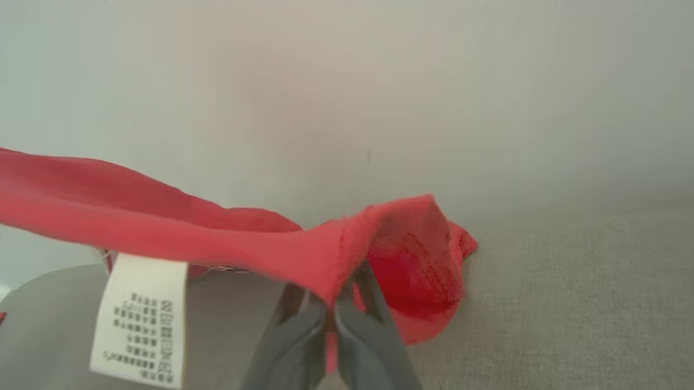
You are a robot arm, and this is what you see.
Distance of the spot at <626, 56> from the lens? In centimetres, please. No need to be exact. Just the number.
33
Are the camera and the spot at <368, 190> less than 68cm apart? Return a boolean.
True
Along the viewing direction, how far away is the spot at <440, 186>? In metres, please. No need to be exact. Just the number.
0.45
